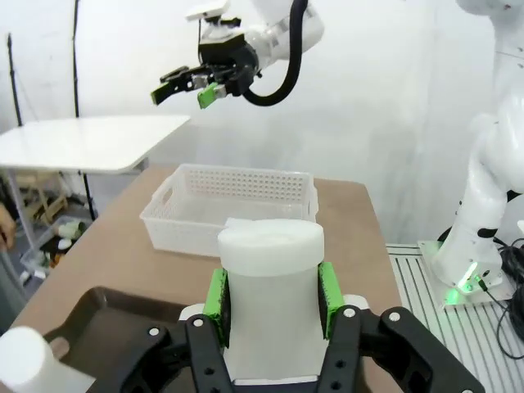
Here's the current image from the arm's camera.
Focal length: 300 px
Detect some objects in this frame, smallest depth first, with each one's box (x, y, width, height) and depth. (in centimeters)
1. dark brown tray: [44, 287, 150, 106], 32.7 cm
2. white plastic basket: [140, 165, 178, 91], 60.2 cm
3. white folding table: [0, 115, 189, 134], 98.4 cm
4. clear plastic bin: [20, 215, 72, 61], 148.2 cm
5. wooden stool: [16, 170, 52, 55], 197.9 cm

